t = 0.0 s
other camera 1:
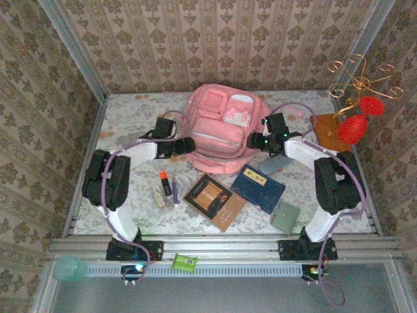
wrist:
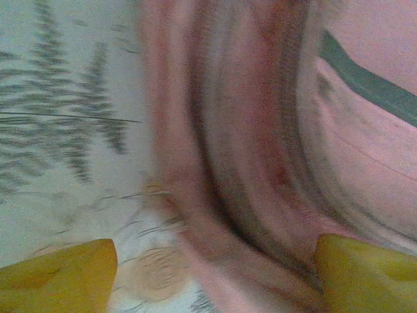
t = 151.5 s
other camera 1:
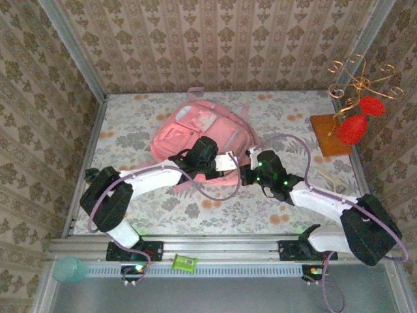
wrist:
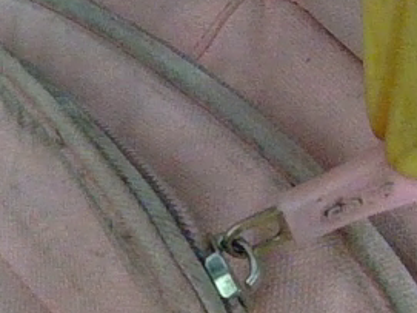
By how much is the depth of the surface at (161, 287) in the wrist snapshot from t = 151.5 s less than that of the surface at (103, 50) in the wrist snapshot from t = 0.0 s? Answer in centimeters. 2.2 centimeters
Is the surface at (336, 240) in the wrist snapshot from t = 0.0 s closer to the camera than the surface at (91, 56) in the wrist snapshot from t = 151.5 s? Yes
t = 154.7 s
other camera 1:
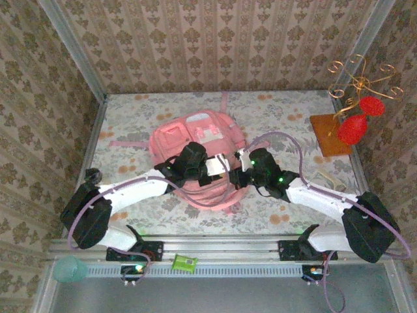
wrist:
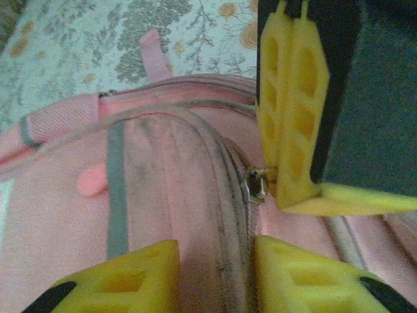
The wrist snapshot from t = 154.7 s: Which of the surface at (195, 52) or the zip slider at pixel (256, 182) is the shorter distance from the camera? The zip slider at pixel (256, 182)
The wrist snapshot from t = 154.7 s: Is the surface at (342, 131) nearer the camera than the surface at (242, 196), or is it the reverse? The surface at (342, 131)
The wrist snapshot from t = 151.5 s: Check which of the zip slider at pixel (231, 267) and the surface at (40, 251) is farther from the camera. The surface at (40, 251)
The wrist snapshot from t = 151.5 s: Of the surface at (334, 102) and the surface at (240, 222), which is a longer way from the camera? The surface at (334, 102)
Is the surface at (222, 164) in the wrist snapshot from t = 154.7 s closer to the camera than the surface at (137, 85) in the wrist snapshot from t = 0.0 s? Yes
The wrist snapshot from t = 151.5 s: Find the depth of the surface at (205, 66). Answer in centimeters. About 14.8 centimeters
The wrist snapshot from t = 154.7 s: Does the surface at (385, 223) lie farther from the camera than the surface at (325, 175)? Yes
